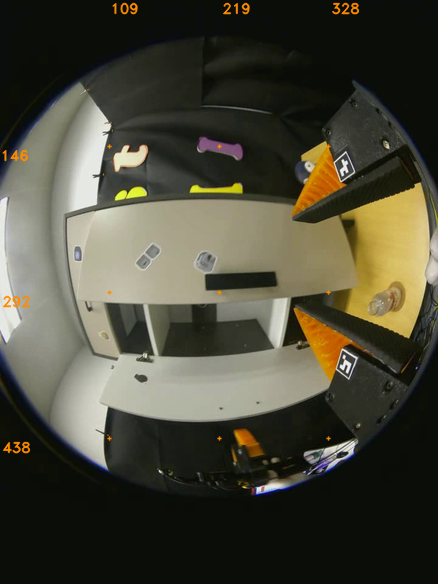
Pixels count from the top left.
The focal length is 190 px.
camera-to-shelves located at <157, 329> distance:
59.8cm
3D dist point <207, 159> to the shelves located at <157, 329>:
97.8cm
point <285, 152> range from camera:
88.4cm
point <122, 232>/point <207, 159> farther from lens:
point <207, 159>
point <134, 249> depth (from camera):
36.6cm
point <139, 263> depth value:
36.2cm
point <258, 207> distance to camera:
40.1cm
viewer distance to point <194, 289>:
36.3cm
